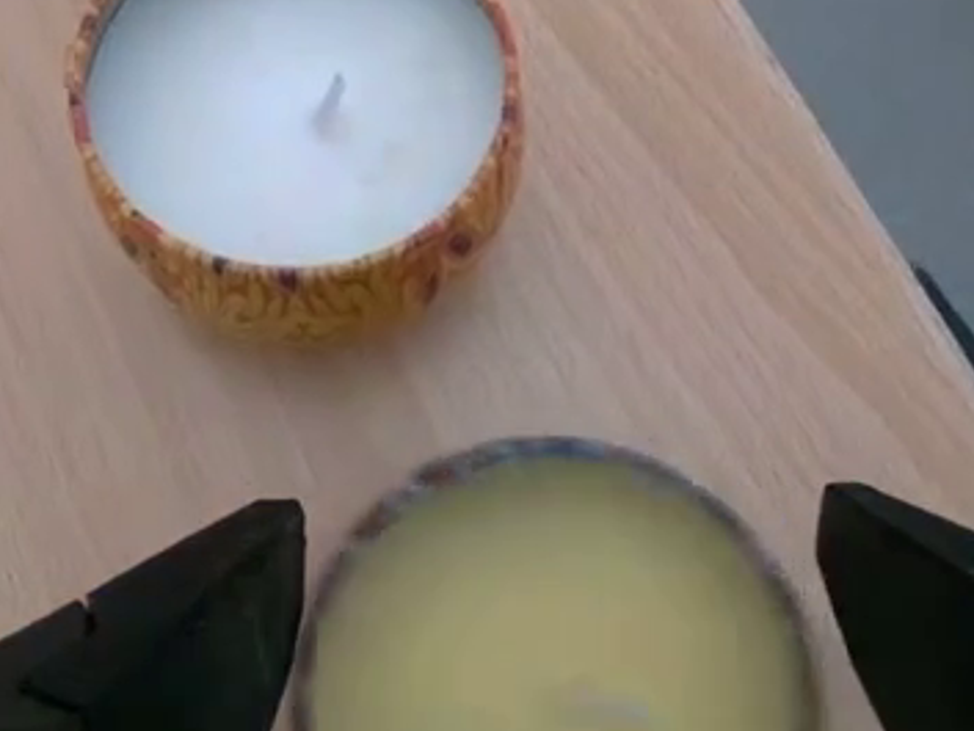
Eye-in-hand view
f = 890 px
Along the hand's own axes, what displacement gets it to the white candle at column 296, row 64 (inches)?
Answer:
It's 1.4in to the left, 2.0in up and 1.2in forward in the gripper's frame.
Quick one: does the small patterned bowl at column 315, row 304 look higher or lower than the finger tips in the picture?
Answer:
The small patterned bowl at column 315, row 304 is higher in the picture.
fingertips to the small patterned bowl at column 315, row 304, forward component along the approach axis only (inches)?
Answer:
0.6in along the approach axis.
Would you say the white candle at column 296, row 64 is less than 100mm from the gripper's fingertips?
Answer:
Yes.
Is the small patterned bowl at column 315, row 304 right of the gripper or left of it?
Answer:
Easy: left.
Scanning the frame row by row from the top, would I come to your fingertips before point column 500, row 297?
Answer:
No.
